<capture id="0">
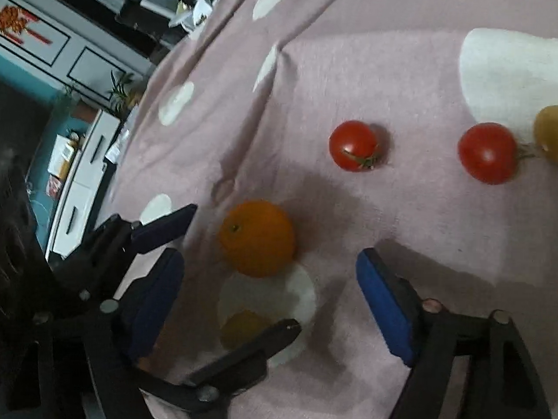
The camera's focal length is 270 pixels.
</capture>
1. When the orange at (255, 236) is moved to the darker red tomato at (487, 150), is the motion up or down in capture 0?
up
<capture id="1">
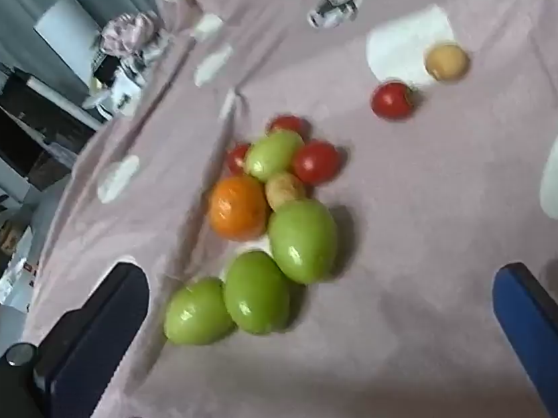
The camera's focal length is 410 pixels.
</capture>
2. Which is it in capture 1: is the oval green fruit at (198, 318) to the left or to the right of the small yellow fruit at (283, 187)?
left
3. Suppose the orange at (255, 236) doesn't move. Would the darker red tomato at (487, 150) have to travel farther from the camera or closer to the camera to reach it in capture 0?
farther
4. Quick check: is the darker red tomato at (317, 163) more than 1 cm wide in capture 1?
yes
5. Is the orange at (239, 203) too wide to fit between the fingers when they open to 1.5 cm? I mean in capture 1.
yes
